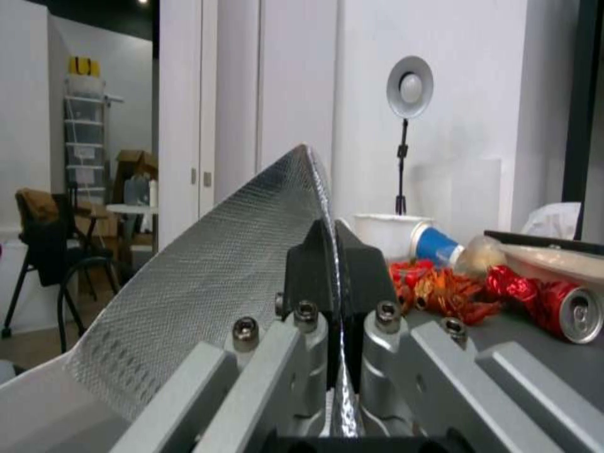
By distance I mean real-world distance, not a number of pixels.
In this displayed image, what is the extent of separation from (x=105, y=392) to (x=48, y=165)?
3.49 meters

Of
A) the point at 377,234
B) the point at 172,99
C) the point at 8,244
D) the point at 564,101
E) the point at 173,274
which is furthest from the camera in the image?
the point at 8,244

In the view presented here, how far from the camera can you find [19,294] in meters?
2.12

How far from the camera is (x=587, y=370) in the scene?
12.25 inches

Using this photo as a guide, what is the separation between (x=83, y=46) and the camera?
4594mm

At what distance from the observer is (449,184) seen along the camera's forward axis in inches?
39.91

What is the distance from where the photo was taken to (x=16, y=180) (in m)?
2.68

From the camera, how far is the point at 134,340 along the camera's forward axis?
169 millimetres

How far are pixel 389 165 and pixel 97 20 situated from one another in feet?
17.50

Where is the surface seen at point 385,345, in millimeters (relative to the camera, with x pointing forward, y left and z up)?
(89, -24, -26)

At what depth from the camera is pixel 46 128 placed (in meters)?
2.77

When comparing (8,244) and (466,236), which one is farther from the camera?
(8,244)

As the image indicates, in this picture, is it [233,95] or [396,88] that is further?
[233,95]

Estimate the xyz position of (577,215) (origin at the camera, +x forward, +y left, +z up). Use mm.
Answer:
(678, -613, 22)

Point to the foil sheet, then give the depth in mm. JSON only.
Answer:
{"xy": [219, 277], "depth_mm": 173}

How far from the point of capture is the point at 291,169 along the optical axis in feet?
0.55

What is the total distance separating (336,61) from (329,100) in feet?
0.52

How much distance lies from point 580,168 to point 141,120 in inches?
211.93
